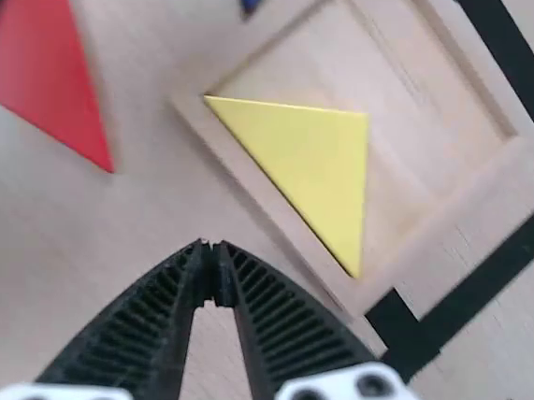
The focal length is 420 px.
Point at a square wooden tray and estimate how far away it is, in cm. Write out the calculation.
Position in the image: (386, 49)
Edge pixels: (269, 0), (456, 223)
Size in pixels = √((456 − 269)² + (223 − 0)²) = 291 px
Actual size ≈ 12.7 cm
Depth = focal length × actual size ÷ size in pixels = 420 × 12.7 ÷ 291 = 18.3 cm
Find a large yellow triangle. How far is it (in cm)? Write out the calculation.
Position in the image: (310, 150)
Edge pixels: (279, 189), (366, 116)
Size in pixels = √((366 − 279)² + (189 − 116)²) = 114 px
Actual size ≈ 4.7 cm
Depth = focal length × actual size ÷ size in pixels = 420 × 4.7 ÷ 114 = 17.3 cm
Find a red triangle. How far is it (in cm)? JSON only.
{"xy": [29, 67], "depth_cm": 15.8}
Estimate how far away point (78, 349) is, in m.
0.09
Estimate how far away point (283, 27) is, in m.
0.17
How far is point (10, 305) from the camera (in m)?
0.16
